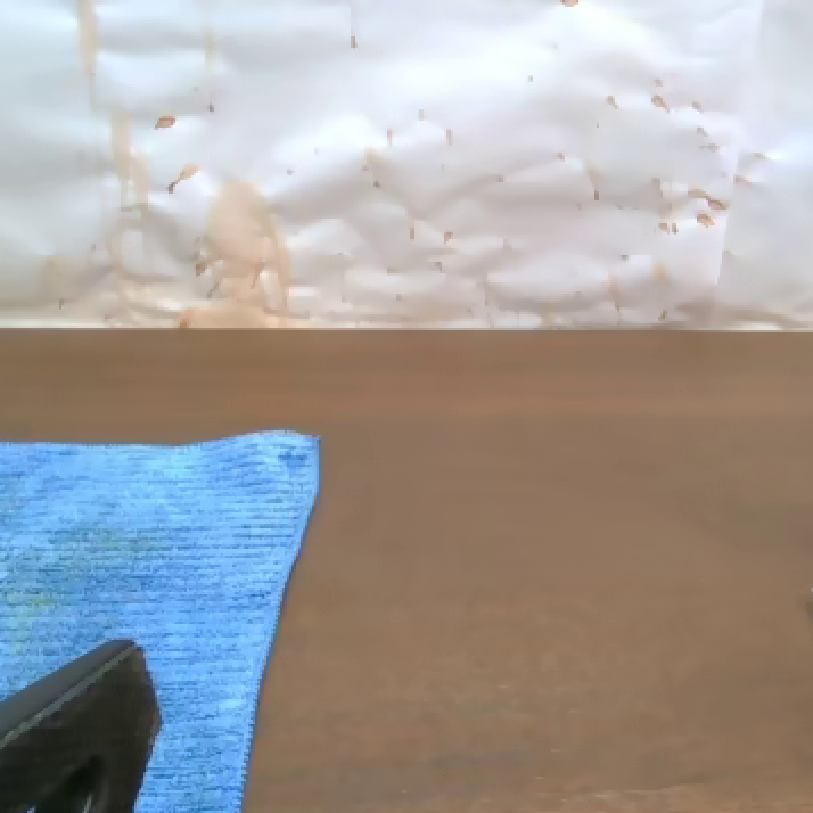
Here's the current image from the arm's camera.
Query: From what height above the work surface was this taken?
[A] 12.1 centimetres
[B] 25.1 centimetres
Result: [B] 25.1 centimetres
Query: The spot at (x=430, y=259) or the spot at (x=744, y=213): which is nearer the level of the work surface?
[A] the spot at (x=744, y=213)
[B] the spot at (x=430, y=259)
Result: [B] the spot at (x=430, y=259)
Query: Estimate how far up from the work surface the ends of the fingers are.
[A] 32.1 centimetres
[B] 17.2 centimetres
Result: [B] 17.2 centimetres
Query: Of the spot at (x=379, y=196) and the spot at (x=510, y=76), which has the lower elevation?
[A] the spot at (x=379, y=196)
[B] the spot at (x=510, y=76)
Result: [A] the spot at (x=379, y=196)
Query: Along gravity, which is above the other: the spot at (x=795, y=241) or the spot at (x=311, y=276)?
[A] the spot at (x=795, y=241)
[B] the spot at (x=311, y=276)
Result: [A] the spot at (x=795, y=241)
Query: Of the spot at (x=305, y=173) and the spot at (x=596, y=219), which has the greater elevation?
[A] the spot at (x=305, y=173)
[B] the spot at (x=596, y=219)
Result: [A] the spot at (x=305, y=173)
